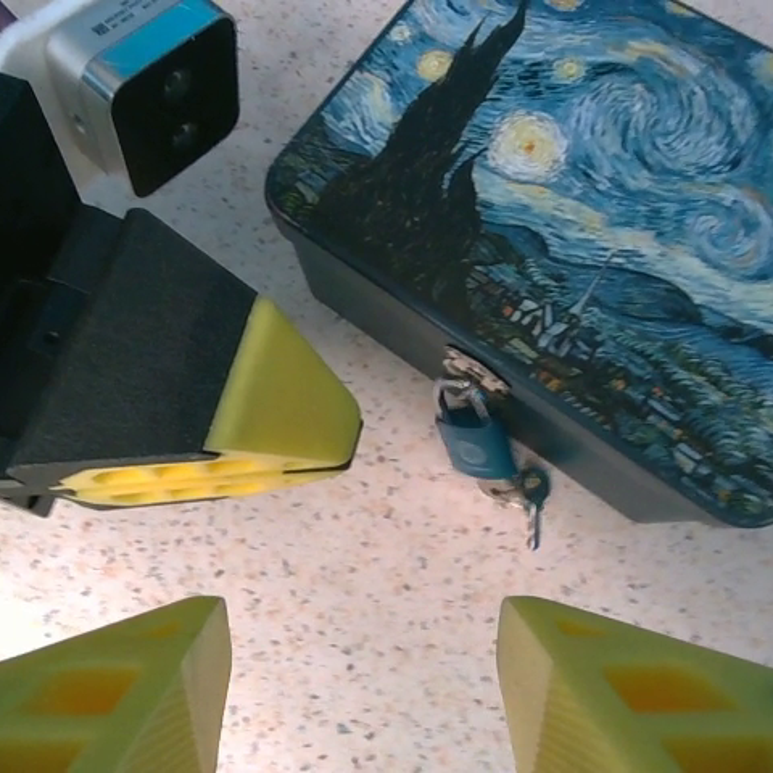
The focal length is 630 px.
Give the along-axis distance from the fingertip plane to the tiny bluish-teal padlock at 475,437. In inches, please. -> 4.7
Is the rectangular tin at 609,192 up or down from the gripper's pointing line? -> up
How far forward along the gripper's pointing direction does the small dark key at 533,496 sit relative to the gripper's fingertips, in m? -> 0.127
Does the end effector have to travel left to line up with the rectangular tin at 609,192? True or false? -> False
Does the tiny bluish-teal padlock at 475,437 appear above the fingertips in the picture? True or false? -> True
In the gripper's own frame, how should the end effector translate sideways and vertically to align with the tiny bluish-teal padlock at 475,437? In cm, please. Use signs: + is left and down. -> [-4.0, 3.8]
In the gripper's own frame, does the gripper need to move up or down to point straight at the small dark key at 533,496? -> down
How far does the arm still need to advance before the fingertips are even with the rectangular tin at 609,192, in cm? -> 12.0
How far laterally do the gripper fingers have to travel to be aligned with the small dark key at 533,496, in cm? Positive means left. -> -6.6
